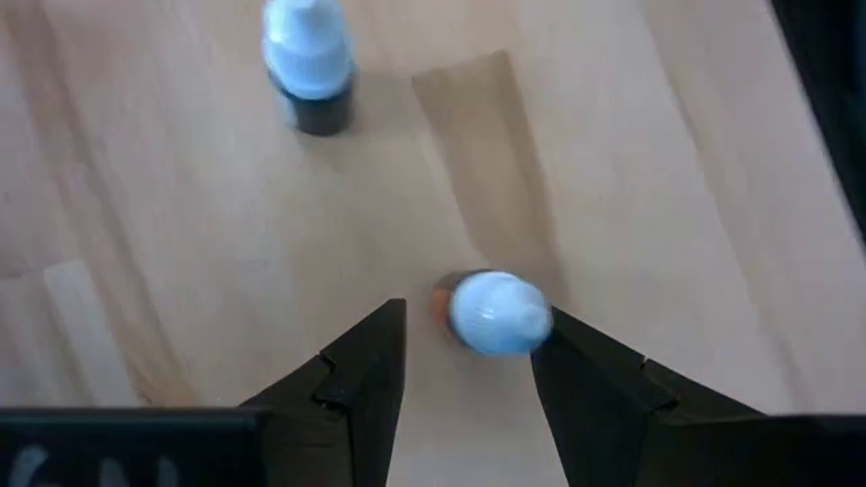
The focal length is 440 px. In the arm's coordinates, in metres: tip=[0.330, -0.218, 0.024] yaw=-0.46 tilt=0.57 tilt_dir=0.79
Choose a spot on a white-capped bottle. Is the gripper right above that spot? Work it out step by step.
White-capped bottle: pixel (498, 311)
Where the gripper would land: (476, 324)
Offset right in the image: about -0.004 m
Offset up in the image: about 0.001 m
Image right, in the arm's axes = (cos(yaw), sin(yaw)) = (cos(-0.46), sin(-0.46)) = (0.896, -0.444)
Image up, in the arm's axes = (-sin(yaw), cos(yaw)) = (0.444, 0.896)
Move = offset right * image right + offset up * image up = -0.004 * (0.896, -0.444) + 0.001 * (0.444, 0.896) = (-0.003, 0.003) m
Target = tip + move = (0.330, -0.218) + (-0.003, 0.003) = (0.327, -0.215) m
Length of the move = sqrt((-0.003)^2 + 0.003^2) = 0.004 m
Lined up (within 0.02 m)? 0.004 < 0.02, so yes
